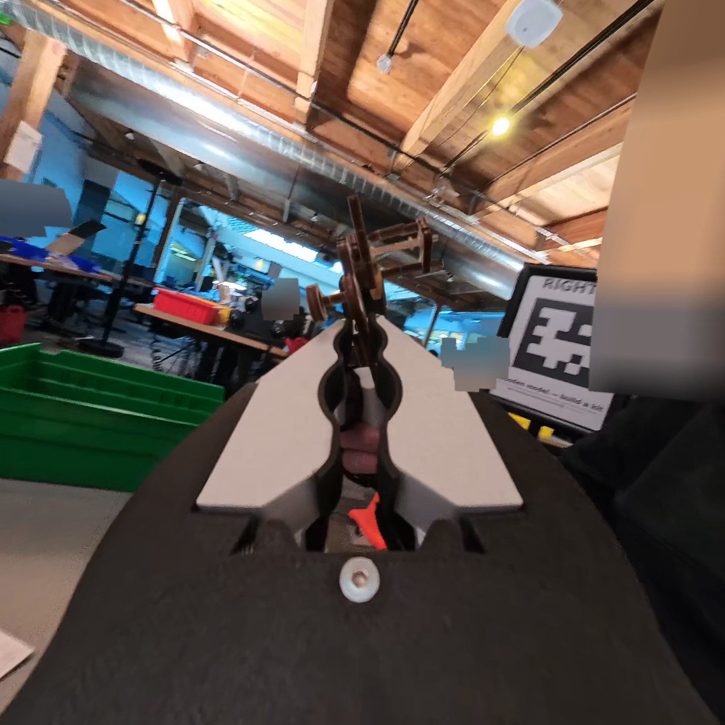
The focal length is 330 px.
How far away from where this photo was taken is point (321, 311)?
0.12m

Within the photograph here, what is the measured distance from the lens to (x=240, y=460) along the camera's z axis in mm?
72

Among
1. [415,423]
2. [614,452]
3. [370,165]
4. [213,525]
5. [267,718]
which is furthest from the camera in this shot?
[370,165]

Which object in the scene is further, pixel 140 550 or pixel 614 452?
pixel 614 452

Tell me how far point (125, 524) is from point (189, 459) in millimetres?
16

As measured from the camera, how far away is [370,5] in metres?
2.46

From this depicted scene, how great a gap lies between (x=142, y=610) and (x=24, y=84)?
520.6 cm

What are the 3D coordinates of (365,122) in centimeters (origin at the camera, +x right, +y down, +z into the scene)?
(2.8, -287.7, 380.1)

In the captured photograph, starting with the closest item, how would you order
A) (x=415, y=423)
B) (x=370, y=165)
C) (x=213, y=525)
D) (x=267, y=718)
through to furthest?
1. (x=267, y=718)
2. (x=213, y=525)
3. (x=415, y=423)
4. (x=370, y=165)

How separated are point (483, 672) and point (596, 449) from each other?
38.7 cm

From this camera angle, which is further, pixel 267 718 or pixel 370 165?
pixel 370 165

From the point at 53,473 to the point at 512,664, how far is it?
497mm

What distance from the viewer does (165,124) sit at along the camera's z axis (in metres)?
3.60

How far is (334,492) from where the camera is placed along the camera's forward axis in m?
0.08

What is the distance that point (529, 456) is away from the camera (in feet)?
0.24

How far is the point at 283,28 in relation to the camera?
2.93 metres

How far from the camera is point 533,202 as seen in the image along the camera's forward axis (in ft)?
13.99

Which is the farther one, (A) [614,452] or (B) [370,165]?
(B) [370,165]

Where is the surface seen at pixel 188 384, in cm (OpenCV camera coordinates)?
(-31.0, 3.7, 58.1)

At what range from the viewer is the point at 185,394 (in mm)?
579

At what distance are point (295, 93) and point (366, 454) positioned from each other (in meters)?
3.70

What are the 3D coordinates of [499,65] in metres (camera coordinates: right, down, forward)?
(0.959, -2.096, 2.229)

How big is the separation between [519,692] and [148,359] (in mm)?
4409
